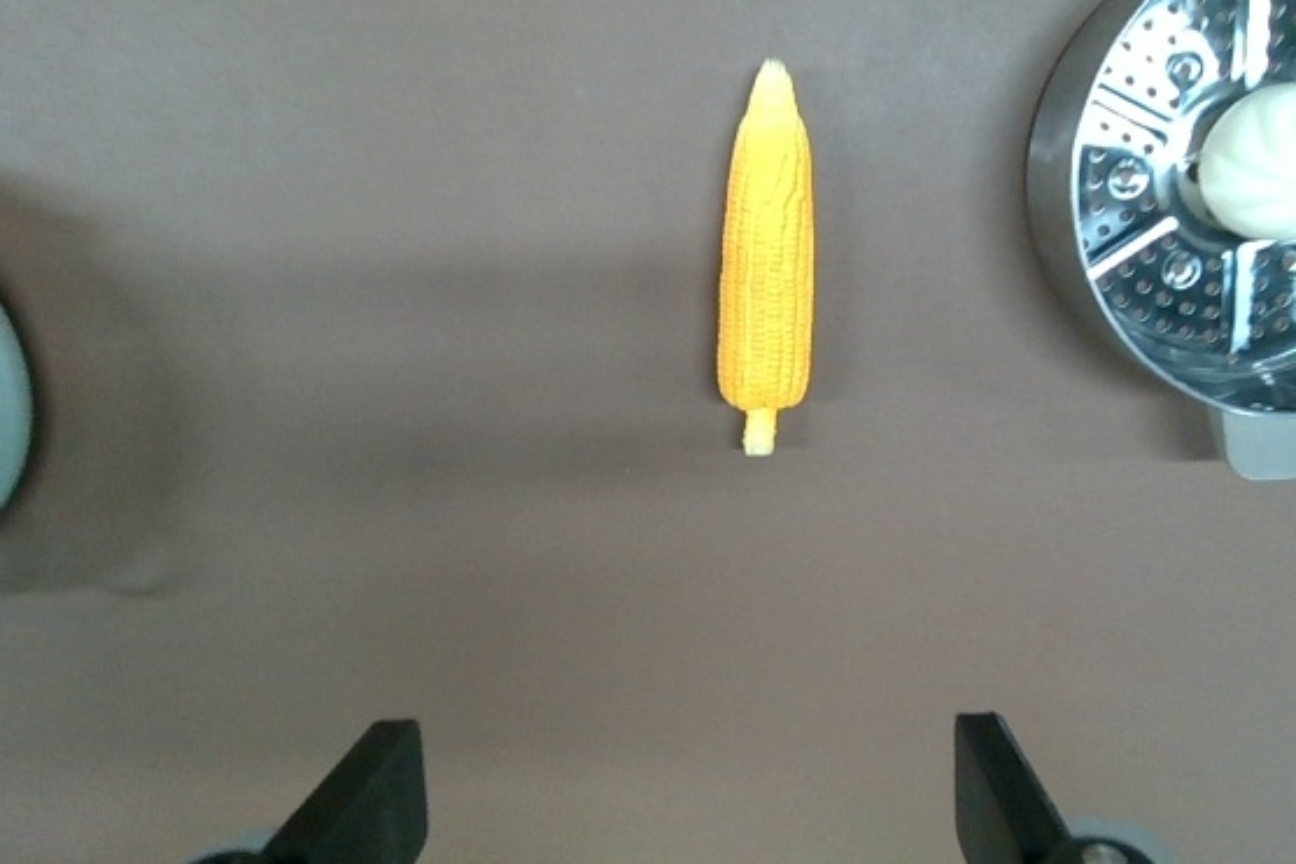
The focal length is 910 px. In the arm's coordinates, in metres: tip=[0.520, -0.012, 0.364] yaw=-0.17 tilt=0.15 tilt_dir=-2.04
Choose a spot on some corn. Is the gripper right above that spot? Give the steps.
Corn: pixel (763, 350)
Spot straight below the gripper: (750, 357)
Gap right in the picture ≈ 0.007 m
Gap up in the picture ≈ 0.004 m
Picture right, in the arm's axes = (cos(yaw), sin(yaw)) = (cos(-0.17), sin(-0.17)) = (0.986, -0.169)
Picture up, in the arm's axes = (-sin(yaw), cos(yaw)) = (0.169, 0.986)
Move = gap right · picture right + gap up · picture up = 0.007 · (0.986, -0.169) + 0.004 · (0.169, 0.986) = (0.008, 0.003) m
New position = tip + move = (0.520, -0.012) + (0.008, 0.003) = (0.528, -0.009) m
Distance to move = √(0.008² + 0.003²) = 0.009 m
Lined up (within 0.02 m)? 0.009 < 0.02, so yes
